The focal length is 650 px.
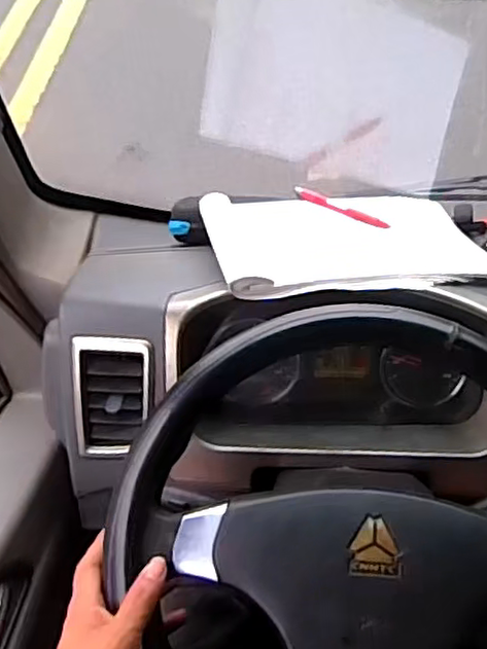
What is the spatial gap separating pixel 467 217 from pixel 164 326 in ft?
1.367

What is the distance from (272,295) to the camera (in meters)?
0.645

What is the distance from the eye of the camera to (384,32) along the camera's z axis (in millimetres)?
868

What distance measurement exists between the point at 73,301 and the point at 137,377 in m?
0.097

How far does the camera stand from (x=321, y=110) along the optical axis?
0.896m

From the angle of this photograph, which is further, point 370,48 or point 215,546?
point 370,48

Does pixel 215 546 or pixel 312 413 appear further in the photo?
pixel 312 413

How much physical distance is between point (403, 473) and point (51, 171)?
0.527 metres

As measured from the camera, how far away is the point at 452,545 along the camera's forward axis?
0.497 meters

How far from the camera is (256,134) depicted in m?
0.892

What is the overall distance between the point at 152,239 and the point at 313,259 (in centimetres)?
23.6

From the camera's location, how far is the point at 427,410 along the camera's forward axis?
0.731 m

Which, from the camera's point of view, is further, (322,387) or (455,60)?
(455,60)

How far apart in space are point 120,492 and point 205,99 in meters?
0.555

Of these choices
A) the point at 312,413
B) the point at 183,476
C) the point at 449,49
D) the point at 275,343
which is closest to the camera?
the point at 275,343

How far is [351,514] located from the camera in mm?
507

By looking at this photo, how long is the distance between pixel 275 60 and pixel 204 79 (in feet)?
0.334

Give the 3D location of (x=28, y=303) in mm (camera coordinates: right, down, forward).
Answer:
(-234, -21, 762)

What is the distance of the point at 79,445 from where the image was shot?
0.698m

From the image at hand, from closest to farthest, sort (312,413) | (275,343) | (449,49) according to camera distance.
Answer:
1. (275,343)
2. (312,413)
3. (449,49)

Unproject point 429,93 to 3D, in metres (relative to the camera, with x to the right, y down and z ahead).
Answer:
(0.251, -0.309, 0.859)

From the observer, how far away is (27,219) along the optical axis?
76.6cm

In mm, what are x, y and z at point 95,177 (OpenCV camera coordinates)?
(-169, -171, 805)
